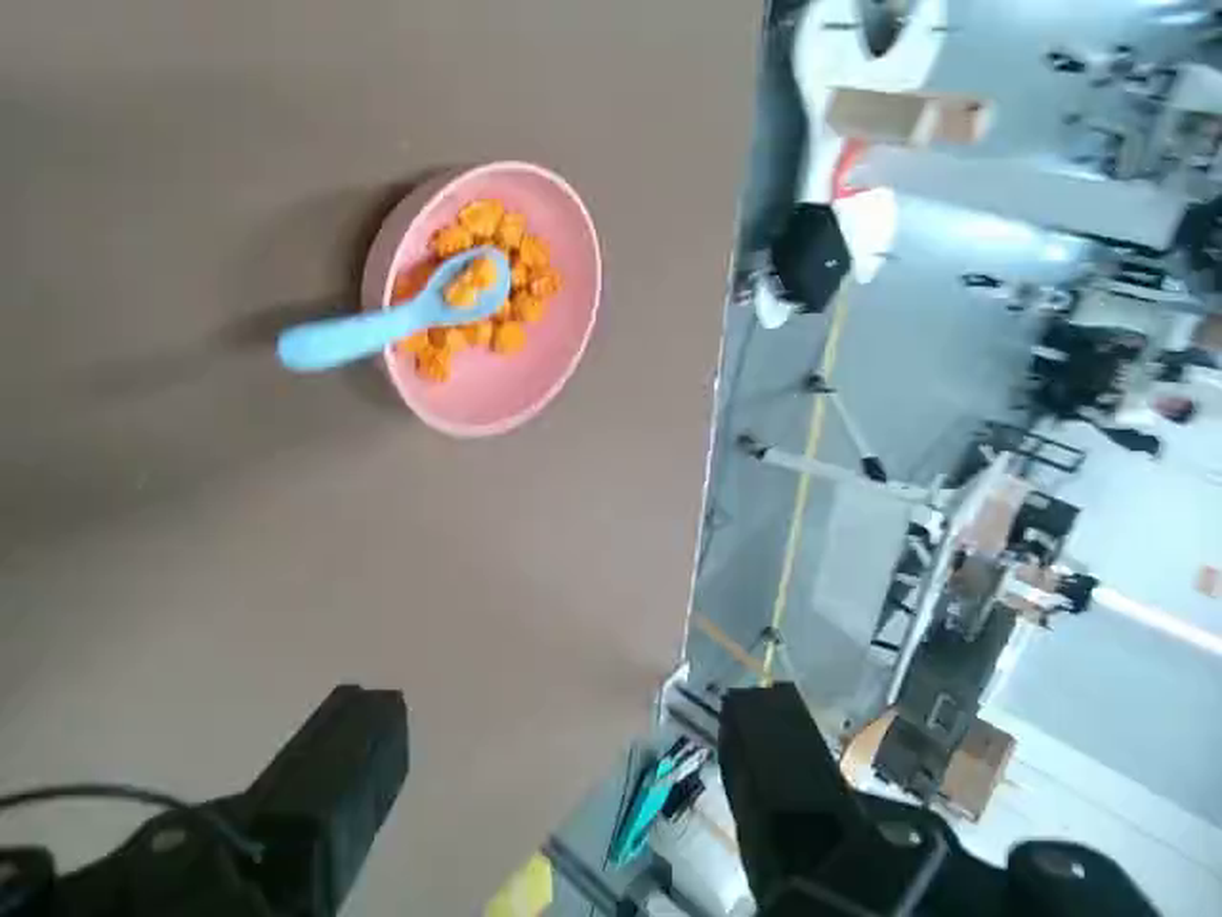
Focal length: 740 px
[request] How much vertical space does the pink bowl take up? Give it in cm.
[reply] 5.7
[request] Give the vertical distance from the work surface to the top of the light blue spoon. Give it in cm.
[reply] 7.5
